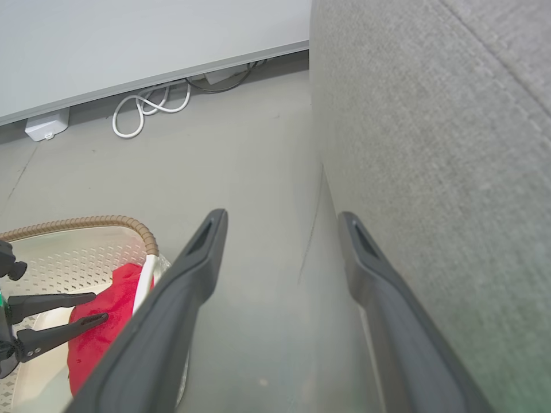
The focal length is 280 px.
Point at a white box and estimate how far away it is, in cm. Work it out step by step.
Position in the image: (47, 125)
Edges: (25, 132), (68, 120)
Size in pixels = √((68 − 25)² + (132 − 120)²) = 45 px
True size ≈ 10.0 cm
Depth = focal length × true size ÷ size in pixels = 280 × 10.0 ÷ 45 = 62.2 cm
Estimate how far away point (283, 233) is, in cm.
44.3
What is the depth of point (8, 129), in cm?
73.4
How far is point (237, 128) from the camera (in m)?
0.591
